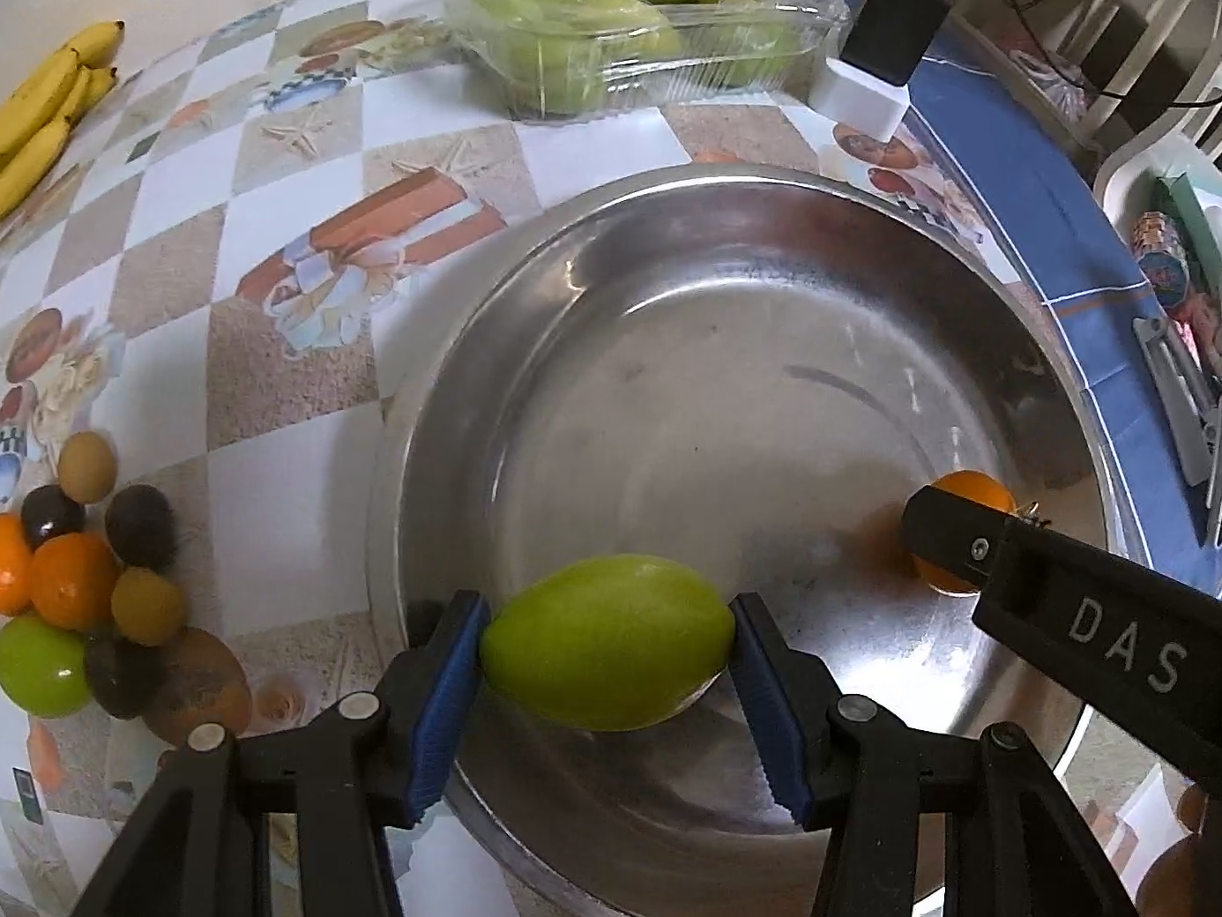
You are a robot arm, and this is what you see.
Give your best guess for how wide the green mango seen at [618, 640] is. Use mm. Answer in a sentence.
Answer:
In reality, the green mango seen at [618, 640] is 51 millimetres wide.
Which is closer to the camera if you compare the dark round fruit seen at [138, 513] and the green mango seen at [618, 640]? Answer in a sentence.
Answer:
Comparing how far the dark round fruit seen at [138, 513] and the green mango seen at [618, 640] are from the camera, the nearer is the green mango.
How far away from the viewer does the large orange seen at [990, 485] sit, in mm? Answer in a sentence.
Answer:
As far as I can tell, the large orange seen at [990, 485] is 129 millimetres from the camera.
